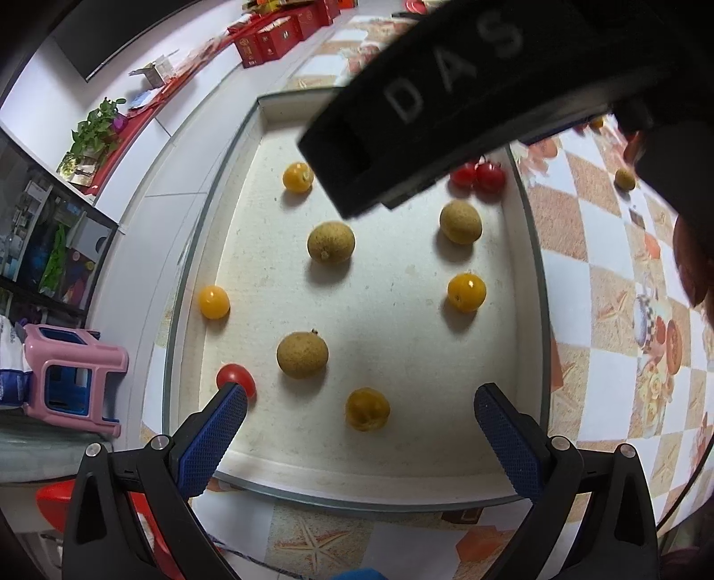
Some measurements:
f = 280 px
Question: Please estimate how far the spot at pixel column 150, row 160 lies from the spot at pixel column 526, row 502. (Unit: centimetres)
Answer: Approximately 171.2 centimetres.

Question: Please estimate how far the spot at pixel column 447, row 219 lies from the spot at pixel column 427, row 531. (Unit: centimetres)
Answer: Approximately 19.2 centimetres.

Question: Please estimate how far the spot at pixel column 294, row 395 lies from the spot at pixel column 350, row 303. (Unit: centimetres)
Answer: Approximately 6.4 centimetres.

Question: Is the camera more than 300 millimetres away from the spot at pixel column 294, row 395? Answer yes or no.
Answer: No

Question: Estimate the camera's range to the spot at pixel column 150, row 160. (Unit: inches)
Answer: 38.3 inches, roughly.

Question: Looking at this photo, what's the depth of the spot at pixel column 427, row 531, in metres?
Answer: It's 0.123 metres away.

